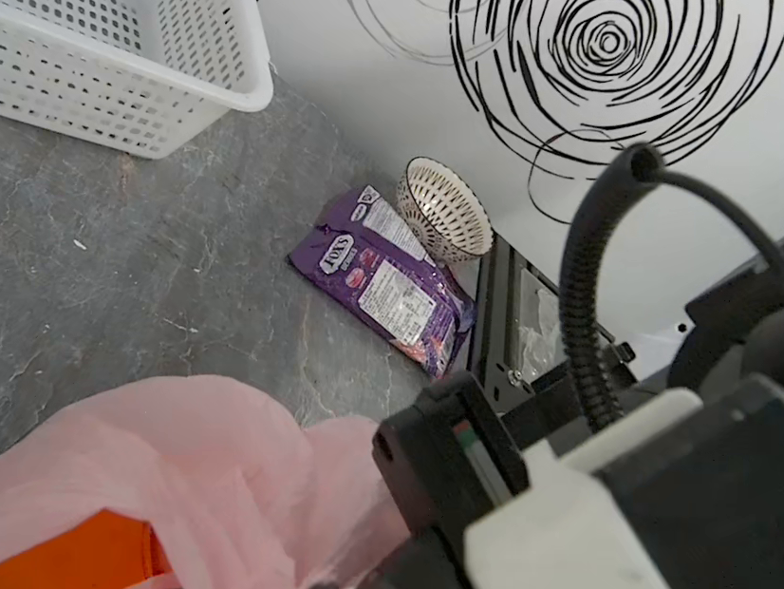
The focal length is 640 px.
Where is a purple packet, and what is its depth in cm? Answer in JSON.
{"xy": [364, 260], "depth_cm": 54.9}
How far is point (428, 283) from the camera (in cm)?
56.3
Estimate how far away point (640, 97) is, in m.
0.671
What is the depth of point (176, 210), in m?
0.482
